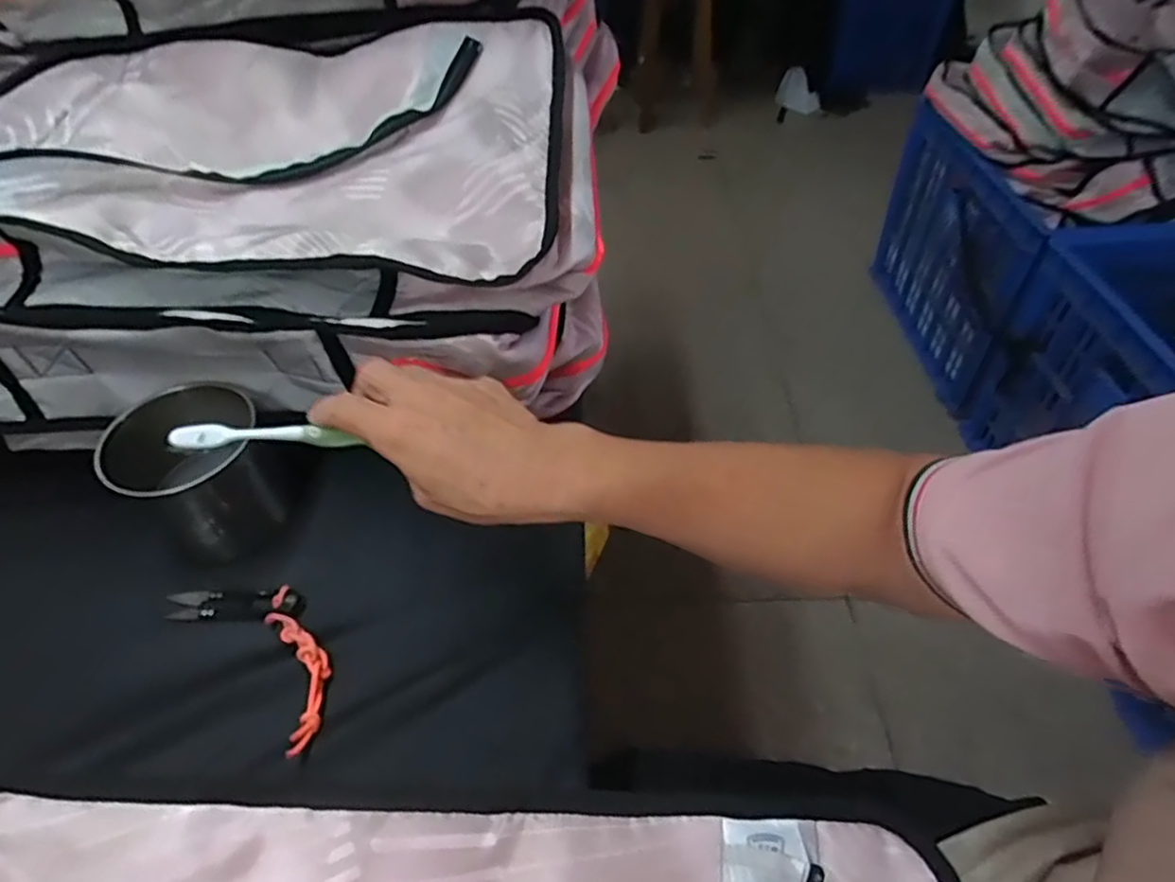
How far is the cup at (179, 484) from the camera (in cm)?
50.1
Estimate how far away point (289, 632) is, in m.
0.443
